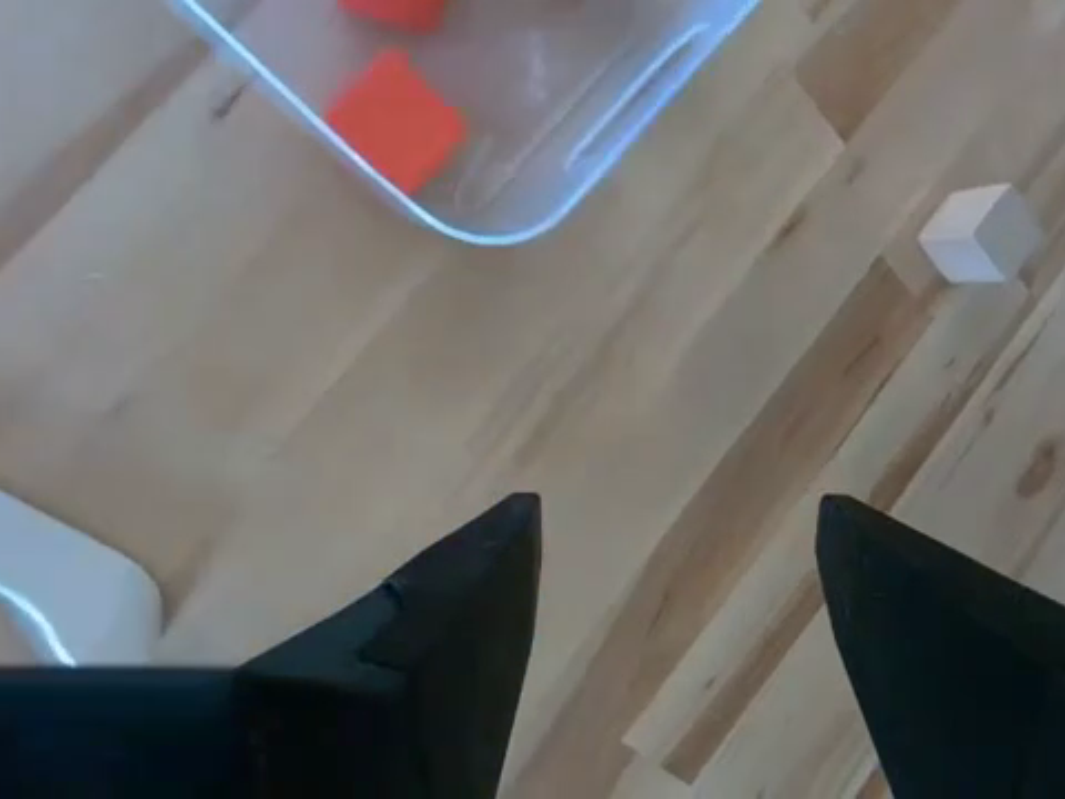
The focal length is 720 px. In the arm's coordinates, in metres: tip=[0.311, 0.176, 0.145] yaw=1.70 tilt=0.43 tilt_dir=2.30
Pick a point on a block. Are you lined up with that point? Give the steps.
Block: at (984, 236)
Going straight down, the gripper lands at: (495, 414)
Offset right in the image ≈ 0.196 m
Offset up in the image ≈ 0.068 m
Image right, in the arm's axes = (cos(yaw), sin(yaw)) = (cos(1.70), sin(1.70)) = (-0.129, 0.992)
Image up, in the arm's axes = (-sin(yaw), cos(yaw)) = (-0.992, -0.129)
Move = offset right × image right + offset up × image up = 0.196 × (-0.129, 0.992) + 0.068 × (-0.992, -0.129) = (-0.093, 0.186) m
Goal = tip + move = (0.311, 0.176) + (-0.093, 0.186) = (0.218, 0.362) m
Distance to move = √((-0.093)² + 0.186²) = 0.208 m
Lined up (within 0.02 m)? 0.208 ≥ 0.02, so no
